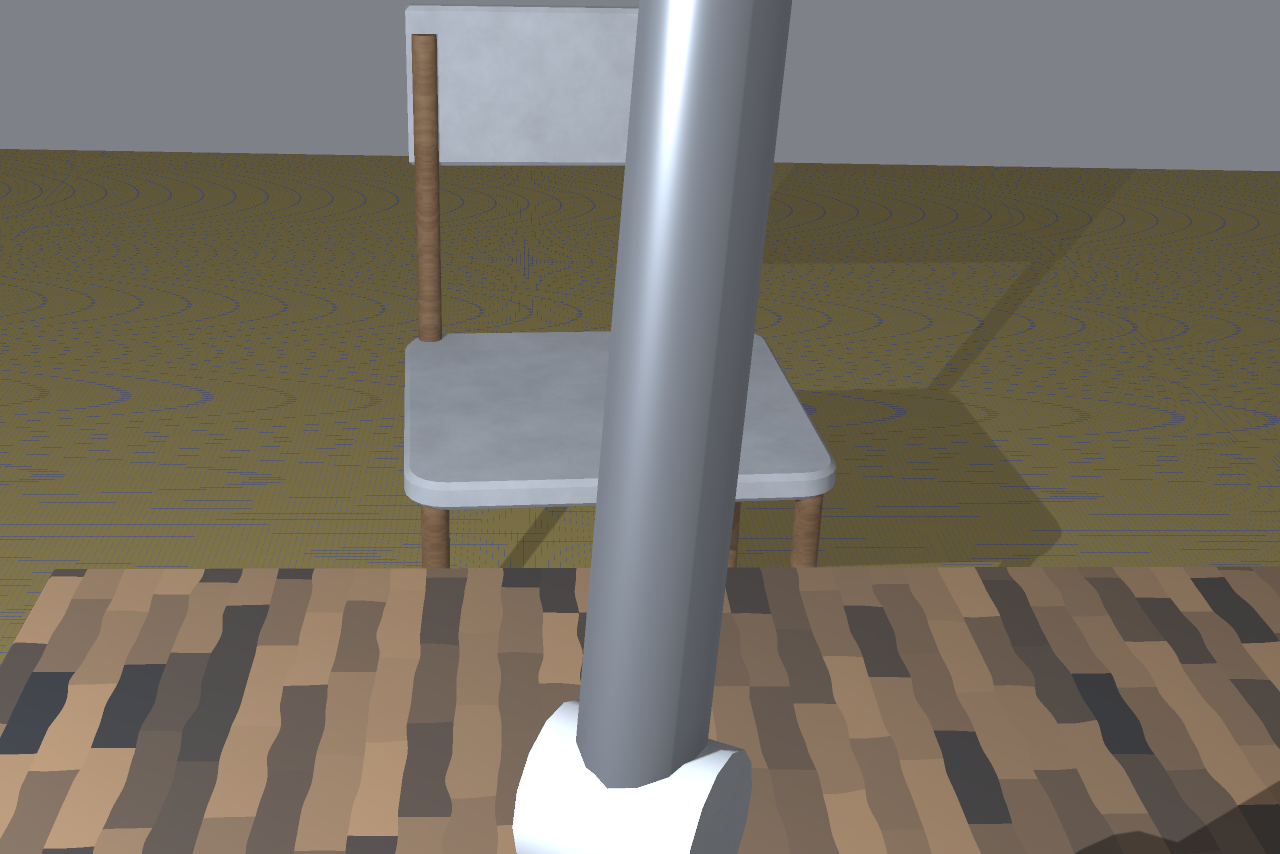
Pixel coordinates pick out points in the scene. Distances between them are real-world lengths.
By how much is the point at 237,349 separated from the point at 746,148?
9.033 feet

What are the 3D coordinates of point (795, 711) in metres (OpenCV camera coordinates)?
(0.090, 0.164, 0.904)

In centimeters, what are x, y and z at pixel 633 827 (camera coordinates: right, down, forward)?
(-0.2, 12.5, 49.0)

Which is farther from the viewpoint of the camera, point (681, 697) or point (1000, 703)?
point (1000, 703)

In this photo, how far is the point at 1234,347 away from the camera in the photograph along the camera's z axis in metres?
3.271

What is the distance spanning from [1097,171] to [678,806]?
4.381 m

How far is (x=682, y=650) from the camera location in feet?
1.578

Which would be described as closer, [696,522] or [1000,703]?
[696,522]

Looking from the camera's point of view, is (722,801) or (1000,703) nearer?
(722,801)

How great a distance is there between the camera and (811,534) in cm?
160.8

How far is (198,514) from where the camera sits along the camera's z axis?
2432mm

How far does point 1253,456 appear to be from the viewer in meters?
2.770

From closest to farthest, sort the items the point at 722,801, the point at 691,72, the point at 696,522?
the point at 691,72 < the point at 696,522 < the point at 722,801

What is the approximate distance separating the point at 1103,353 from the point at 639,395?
291.6 centimetres

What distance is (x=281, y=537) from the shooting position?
2374mm

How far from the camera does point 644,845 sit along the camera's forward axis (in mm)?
489

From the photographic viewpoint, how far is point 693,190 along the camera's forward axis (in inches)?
17.20

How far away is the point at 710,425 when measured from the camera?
0.460 metres

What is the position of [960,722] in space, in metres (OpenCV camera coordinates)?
(0.184, 0.169, 0.900)

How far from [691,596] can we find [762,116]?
0.474 ft

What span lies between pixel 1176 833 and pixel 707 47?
1.850ft

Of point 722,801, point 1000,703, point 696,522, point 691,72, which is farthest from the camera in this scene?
point 1000,703
